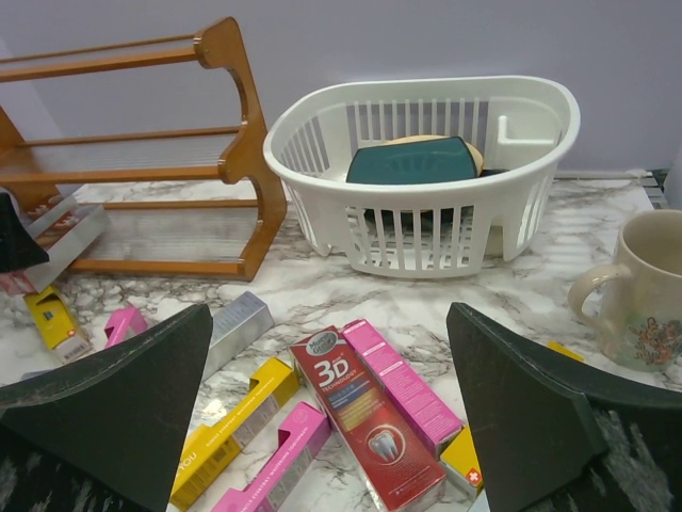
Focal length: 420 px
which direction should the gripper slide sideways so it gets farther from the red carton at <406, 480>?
left
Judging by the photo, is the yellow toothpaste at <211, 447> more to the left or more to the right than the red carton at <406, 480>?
left
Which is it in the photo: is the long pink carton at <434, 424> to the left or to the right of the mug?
left
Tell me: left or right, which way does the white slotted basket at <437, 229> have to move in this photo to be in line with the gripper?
left
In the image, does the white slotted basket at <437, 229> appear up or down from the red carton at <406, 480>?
up
